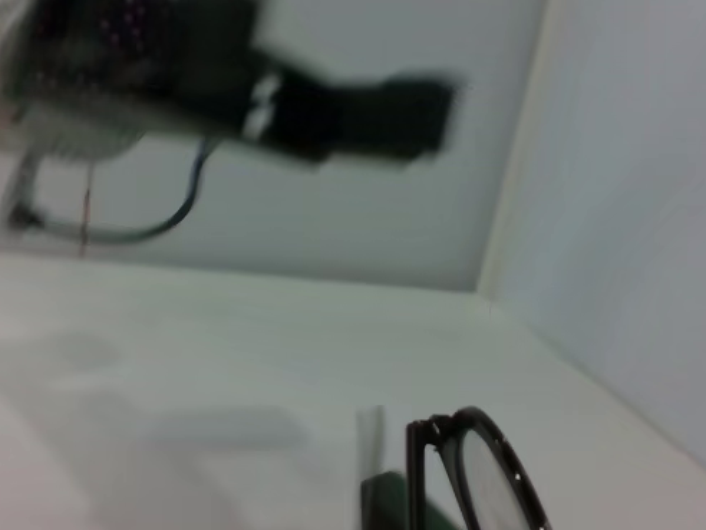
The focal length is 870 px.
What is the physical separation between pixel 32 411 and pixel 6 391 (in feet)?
0.091

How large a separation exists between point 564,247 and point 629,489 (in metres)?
0.218

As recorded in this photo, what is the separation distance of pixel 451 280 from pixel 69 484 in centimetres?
44.5

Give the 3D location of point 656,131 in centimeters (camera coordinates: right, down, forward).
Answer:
(20.7, -9.1, 60.0)

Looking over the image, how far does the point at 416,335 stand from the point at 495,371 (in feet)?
0.226

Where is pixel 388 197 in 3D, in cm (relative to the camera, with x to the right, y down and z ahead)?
(3.0, -5.8, 74.0)

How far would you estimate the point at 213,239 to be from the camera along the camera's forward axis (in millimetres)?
711

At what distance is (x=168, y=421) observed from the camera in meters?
0.477

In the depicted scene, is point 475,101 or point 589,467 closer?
point 589,467

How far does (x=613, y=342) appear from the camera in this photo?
62.6 cm

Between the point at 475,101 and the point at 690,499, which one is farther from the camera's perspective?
the point at 475,101

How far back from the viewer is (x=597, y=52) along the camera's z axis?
65.6 cm

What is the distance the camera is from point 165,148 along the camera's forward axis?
67.2 centimetres

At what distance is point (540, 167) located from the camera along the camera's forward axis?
0.711 metres

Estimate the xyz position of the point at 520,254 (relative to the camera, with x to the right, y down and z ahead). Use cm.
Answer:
(13.9, -0.8, 73.0)

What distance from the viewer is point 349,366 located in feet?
1.925

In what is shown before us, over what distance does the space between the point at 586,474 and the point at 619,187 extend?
8.51 inches

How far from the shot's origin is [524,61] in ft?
2.377

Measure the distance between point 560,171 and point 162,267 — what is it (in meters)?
0.327

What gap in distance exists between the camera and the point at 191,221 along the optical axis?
70.1 cm
